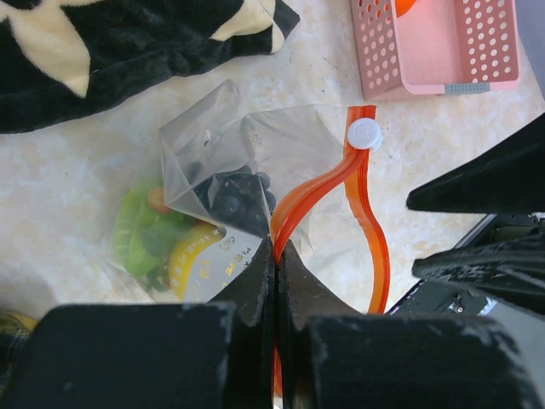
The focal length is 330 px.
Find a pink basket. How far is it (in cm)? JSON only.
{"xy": [451, 47], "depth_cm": 50.4}
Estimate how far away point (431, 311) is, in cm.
49.0
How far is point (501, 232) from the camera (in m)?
0.528
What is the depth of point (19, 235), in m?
0.309
